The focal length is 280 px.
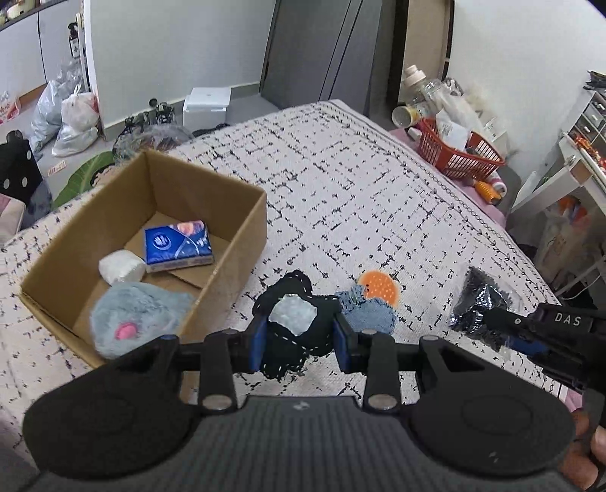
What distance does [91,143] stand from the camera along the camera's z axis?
3.143 feet

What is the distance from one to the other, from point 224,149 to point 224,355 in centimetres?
38.8

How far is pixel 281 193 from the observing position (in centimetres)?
38.6

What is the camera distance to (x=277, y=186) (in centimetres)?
39.2

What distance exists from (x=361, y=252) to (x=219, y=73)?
1.352 m

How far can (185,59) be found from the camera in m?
1.010

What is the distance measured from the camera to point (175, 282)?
277 millimetres

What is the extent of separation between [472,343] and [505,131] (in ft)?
2.579

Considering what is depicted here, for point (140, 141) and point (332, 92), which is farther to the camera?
point (332, 92)

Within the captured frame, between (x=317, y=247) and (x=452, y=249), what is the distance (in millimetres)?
216

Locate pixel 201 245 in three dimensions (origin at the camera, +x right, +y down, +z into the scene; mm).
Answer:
(-103, -7, 281)

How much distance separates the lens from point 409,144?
0.598m

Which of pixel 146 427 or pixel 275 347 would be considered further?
pixel 275 347

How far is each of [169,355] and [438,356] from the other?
0.280 feet

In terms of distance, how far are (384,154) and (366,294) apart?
1.001 ft

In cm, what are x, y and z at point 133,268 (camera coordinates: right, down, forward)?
(-16.8, 1.6, 24.7)

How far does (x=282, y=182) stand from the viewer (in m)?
0.397

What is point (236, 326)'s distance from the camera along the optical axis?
0.892 ft

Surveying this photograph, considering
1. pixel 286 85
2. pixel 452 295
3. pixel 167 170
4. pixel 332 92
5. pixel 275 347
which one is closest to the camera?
pixel 275 347

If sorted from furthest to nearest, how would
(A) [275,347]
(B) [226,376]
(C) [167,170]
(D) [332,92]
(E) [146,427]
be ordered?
(D) [332,92] → (C) [167,170] → (A) [275,347] → (B) [226,376] → (E) [146,427]

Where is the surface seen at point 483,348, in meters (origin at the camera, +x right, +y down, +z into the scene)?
(0.235, 0.123, 0.292)

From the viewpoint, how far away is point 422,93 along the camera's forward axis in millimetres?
598

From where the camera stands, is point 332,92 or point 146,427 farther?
point 332,92
